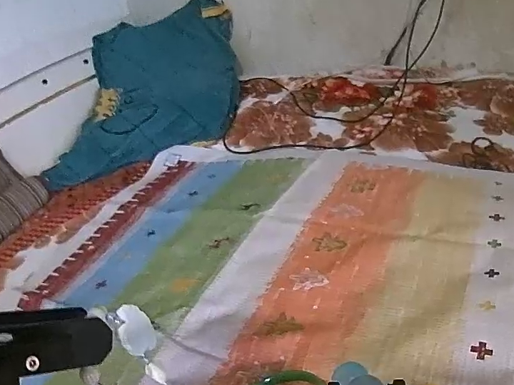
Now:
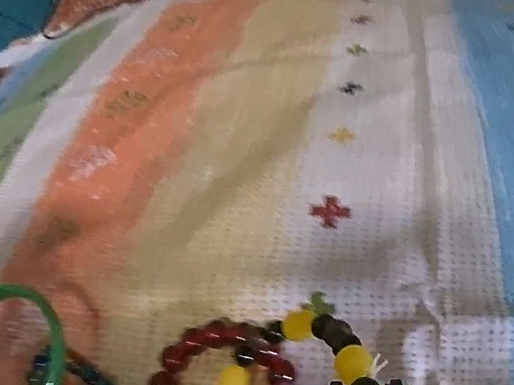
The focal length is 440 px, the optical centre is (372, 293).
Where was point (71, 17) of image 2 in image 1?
[249, 138]
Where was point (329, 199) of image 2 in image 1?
[481, 344]
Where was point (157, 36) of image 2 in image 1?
[343, 191]
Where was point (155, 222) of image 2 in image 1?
[369, 336]
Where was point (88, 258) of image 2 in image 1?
[315, 347]
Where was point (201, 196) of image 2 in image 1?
[400, 327]
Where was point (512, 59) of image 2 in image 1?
out of view
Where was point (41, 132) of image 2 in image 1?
[253, 241]
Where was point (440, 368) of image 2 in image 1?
out of view
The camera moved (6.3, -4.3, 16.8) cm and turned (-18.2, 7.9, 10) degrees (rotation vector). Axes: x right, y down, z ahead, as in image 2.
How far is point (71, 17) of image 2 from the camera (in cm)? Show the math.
In image 1: (249, 138)
Lens distortion: too large to triangulate
Estimated depth ≈ 46.7 cm
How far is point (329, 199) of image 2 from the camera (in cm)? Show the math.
In image 1: (481, 344)
Lens distortion: small
Corrected for the turn = (481, 344) rotated by (18.2, -7.9, -10) degrees = (415, 189)
Shift in x = 415 - 329 = 86 px
Pixels from centre = 415 - 372 = 43 px
Depth = (focal length × move right - pixels from centre × move ahead) / shift = (440 × 6.3 - 43 × 16.8) / 86 = (2772 - 722.4) / 86 = 2049.6 / 86 = 23.8 cm
